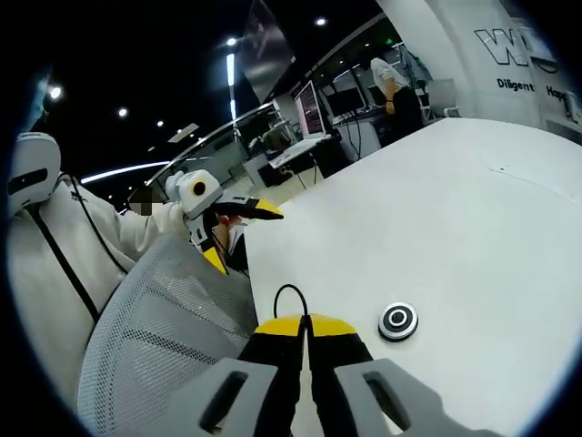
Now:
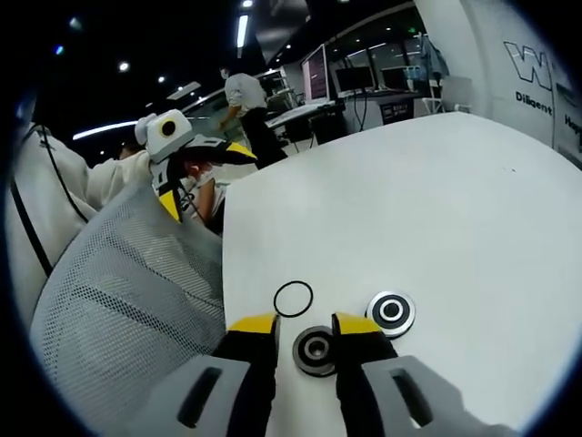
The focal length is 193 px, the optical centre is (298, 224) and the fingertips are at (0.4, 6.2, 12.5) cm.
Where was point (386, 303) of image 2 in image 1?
[393, 312]
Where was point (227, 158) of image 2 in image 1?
[257, 214]
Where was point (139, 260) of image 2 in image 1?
[181, 304]
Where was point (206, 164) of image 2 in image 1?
[237, 217]
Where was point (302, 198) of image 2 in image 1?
[317, 234]
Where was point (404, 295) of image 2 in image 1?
[408, 304]
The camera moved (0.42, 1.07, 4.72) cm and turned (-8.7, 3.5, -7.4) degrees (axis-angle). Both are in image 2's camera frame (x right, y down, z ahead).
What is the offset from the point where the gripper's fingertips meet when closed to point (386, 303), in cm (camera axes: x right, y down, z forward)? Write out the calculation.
Same point in image 1: (393, 312)
Lens distortion: too large to triangulate
Depth ≈ 13.7 cm
Right of the camera ≈ 7.1 cm
Down from the camera ≈ 6.5 cm
Offset = (right, down, depth) - fingertips = (7.1, 6.5, 13.7) - (0.4, 6.2, 12.5) = (6.7, 0.3, 1.2) cm
Between the fingers? no
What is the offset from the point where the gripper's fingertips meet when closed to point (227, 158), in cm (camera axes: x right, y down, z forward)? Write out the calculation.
Same point in image 1: (257, 214)
Lens distortion: too large to triangulate
Depth ≈ 24.3 cm
Right of the camera ≈ -9.8 cm
Down from the camera ≈ -9.0 cm
Offset = (right, down, depth) - fingertips = (-9.8, -9.0, 24.3) - (0.4, 6.2, 12.5) = (-10.2, -15.2, 11.8) cm
Between the fingers? no
